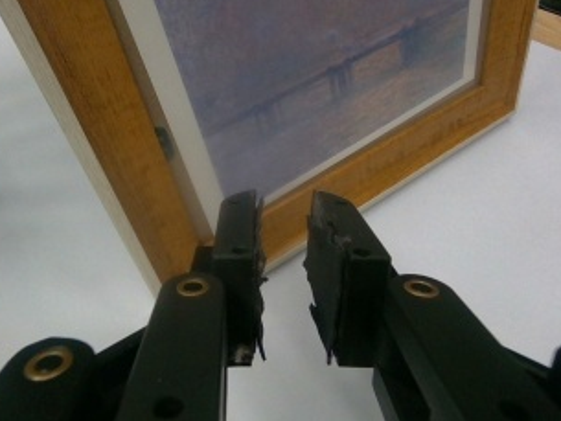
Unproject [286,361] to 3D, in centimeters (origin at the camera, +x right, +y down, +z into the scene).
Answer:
(0.2, 6.6, 17.7)

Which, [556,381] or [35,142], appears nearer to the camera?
[556,381]

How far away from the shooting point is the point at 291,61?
148 millimetres

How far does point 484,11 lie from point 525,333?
0.15m

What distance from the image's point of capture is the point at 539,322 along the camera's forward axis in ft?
0.63

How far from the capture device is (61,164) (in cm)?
24.4

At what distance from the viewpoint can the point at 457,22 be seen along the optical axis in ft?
0.64

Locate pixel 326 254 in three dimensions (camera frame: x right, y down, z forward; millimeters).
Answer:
(10, 10, 91)

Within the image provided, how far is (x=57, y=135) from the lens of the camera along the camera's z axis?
26.0 centimetres

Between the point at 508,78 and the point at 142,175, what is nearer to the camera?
the point at 142,175

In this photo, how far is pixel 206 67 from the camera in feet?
0.38

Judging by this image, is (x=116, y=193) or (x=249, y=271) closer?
(x=249, y=271)

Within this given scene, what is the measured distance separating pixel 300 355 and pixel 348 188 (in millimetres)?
84

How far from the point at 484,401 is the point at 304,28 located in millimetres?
129

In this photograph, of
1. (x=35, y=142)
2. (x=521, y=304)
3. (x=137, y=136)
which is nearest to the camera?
(x=137, y=136)

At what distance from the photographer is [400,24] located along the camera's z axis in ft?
0.58

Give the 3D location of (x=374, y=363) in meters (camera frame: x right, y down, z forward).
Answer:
(0.019, 0.031, 0.083)

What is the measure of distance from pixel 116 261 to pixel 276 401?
0.347ft

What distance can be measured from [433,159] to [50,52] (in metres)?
0.20

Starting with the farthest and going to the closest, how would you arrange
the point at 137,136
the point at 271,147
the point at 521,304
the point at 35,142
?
the point at 35,142 → the point at 521,304 → the point at 271,147 → the point at 137,136

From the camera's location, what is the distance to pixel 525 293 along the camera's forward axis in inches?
7.90

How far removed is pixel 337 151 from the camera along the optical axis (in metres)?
0.19

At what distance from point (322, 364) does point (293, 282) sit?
41mm
